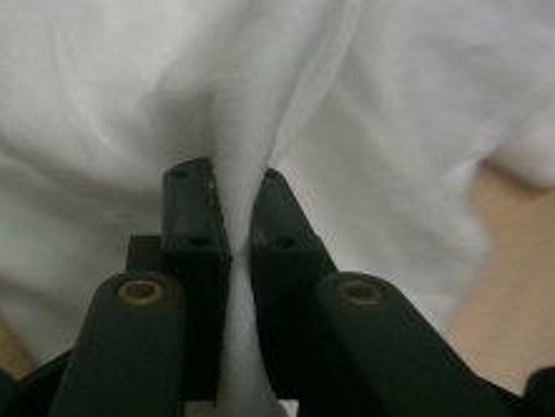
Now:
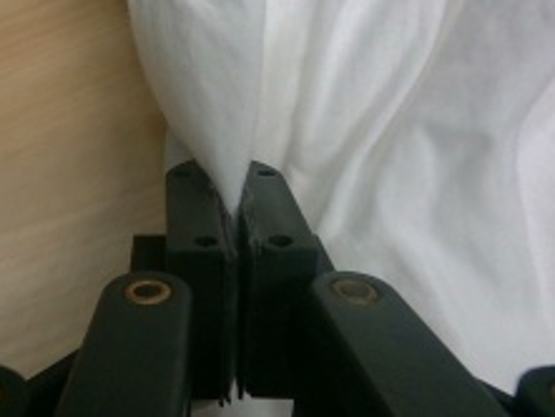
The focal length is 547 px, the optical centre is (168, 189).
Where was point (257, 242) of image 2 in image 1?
on the gripper
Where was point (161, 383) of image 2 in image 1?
on the gripper
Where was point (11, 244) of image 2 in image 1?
out of view
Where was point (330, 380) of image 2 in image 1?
on the gripper
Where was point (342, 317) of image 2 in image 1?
on the gripper
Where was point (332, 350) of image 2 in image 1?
on the gripper
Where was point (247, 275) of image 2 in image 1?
on the gripper
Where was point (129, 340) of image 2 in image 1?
on the gripper
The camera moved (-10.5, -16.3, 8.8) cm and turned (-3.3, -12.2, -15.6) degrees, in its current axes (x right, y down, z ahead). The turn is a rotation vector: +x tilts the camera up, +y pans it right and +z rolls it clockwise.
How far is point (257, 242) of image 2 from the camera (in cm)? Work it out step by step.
Same point in image 1: it moves with the camera, so can't triangulate
Depth ≈ 8.1 cm
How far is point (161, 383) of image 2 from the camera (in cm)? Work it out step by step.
Same point in image 1: it moves with the camera, so can't triangulate
Depth ≈ 5.9 cm
